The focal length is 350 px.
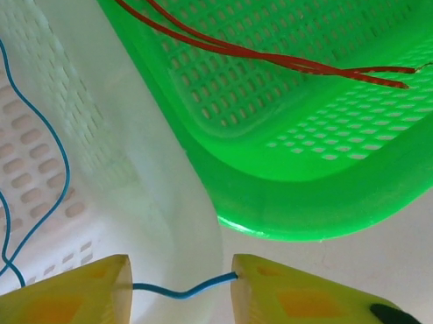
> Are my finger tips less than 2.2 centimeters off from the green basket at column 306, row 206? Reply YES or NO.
NO
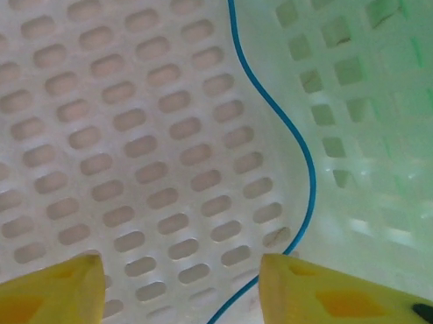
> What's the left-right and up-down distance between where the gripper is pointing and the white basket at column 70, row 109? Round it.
Left: 4 centimeters / up: 3 centimeters
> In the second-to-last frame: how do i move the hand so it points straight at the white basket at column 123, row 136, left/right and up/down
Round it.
Left: 2 centimeters / up: 3 centimeters
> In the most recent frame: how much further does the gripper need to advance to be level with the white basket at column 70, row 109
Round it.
Approx. 3 centimeters
